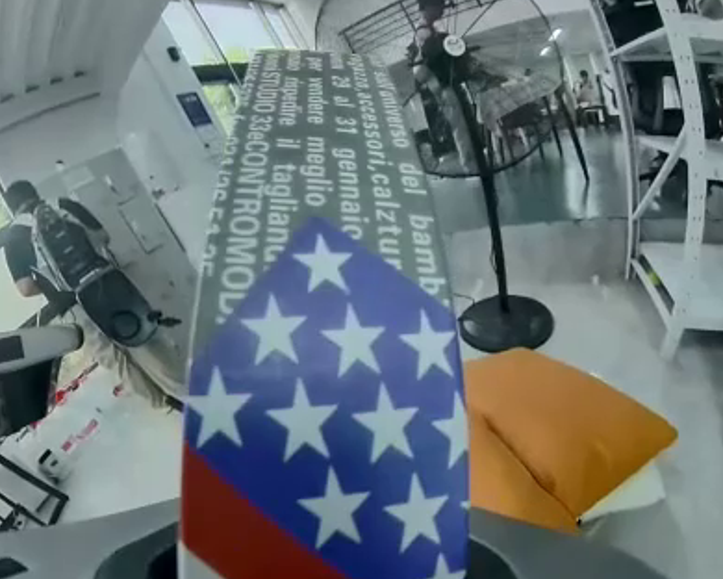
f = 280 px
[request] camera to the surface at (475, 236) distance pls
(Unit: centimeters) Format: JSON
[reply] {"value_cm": 158.6}
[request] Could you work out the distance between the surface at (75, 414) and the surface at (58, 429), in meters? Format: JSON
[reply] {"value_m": 0.173}
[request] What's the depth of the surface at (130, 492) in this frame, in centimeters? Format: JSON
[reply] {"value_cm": 93.5}
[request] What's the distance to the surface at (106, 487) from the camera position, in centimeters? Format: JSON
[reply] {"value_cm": 97.9}
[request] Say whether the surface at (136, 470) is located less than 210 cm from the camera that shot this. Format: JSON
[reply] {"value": true}
